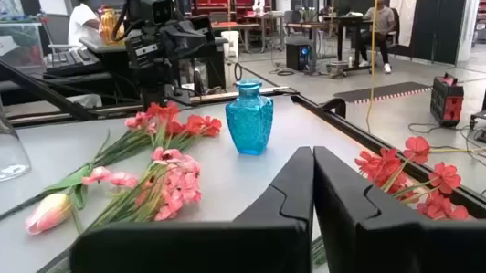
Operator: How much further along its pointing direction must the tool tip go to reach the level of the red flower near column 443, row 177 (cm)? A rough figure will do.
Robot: 20 centimeters ahead.
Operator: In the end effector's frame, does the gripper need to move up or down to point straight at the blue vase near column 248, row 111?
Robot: Move the gripper down.
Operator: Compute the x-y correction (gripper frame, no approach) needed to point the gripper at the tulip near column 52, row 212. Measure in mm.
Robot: Go 290 millimeters left and 183 millimeters down.
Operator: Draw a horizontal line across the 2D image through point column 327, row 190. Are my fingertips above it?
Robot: Yes.
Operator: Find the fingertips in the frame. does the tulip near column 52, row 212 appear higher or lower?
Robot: The tulip near column 52, row 212 is lower in the frame.
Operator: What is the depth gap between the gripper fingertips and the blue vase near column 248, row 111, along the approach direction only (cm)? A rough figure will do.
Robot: 38 centimeters.
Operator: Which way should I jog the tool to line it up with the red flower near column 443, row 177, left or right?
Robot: Right, that's it.
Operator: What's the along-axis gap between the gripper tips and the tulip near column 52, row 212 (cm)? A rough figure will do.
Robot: Approximately 19 centimeters.
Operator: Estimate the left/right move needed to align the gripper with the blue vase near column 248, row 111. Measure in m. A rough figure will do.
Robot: Should be 0.07 meters left.
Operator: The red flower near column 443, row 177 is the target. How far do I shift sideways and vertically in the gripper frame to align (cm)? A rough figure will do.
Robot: You'd move 17 centimeters right and 14 centimeters down.
